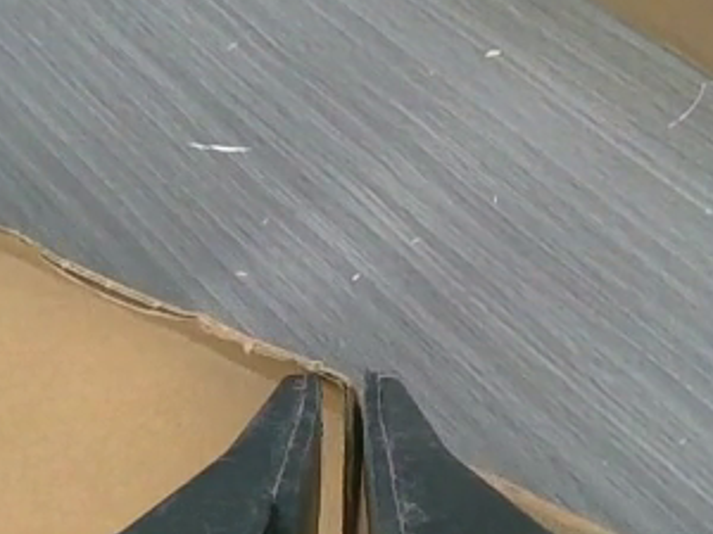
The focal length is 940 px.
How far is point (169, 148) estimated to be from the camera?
1.244ft

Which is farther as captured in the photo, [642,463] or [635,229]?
[635,229]

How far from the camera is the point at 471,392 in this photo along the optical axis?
0.319 metres

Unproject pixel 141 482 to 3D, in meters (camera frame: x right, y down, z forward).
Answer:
(-0.073, 0.073, 0.315)

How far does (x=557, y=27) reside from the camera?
1.329ft

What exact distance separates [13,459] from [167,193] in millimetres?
116

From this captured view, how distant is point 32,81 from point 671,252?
0.894 ft

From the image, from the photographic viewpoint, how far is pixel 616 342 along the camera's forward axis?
1.072ft

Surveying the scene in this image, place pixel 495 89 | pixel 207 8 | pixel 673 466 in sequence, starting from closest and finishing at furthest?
pixel 673 466 → pixel 495 89 → pixel 207 8

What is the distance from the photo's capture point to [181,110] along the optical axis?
0.389 m

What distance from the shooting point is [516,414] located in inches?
12.37

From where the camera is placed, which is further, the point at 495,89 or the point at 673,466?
the point at 495,89

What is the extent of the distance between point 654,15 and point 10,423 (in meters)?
0.299

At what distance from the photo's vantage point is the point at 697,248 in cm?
34.5

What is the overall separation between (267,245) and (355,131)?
63 millimetres

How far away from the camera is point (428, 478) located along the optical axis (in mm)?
98

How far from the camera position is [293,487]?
4.00 inches

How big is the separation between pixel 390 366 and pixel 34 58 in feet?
0.706

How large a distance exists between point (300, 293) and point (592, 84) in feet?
0.502

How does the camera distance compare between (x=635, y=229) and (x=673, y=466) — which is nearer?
(x=673, y=466)

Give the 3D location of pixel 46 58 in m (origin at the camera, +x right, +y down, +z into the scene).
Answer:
(-0.136, -0.092, 0.408)

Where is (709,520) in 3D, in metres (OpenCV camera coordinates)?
(0.111, 0.080, 0.293)

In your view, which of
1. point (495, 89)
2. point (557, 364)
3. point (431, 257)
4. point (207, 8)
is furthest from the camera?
point (207, 8)
